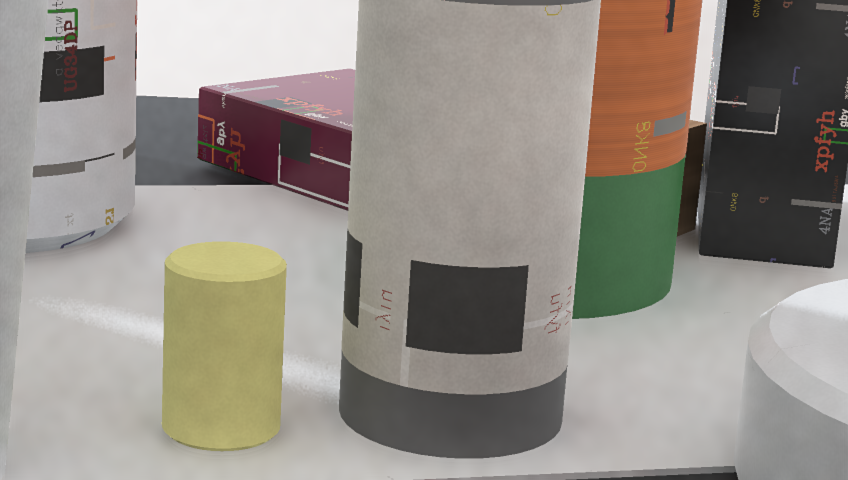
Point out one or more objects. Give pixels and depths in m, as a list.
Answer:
- cylinder (223,345): 0.357 m

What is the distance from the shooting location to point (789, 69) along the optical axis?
19.99 inches

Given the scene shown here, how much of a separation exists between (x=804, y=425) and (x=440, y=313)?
7.9 centimetres

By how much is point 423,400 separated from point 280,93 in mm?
248

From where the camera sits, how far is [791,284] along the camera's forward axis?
505mm

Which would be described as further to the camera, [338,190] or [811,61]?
[338,190]

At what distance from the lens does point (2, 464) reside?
34.4 cm

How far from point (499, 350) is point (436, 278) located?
2.1 centimetres

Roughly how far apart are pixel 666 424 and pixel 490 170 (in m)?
0.08

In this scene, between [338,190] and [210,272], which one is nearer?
[210,272]

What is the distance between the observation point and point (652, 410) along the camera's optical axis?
402 millimetres

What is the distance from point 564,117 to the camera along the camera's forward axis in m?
0.35

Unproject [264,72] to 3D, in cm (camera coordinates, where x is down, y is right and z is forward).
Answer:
(-32.2, -30.6, 327.0)

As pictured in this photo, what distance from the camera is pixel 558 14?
34.6 cm

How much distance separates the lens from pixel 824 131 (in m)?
0.51

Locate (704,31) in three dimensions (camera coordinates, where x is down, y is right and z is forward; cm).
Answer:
(-38.9, 52.3, 317.8)

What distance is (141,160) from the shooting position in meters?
0.60

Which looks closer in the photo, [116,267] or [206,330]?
[206,330]
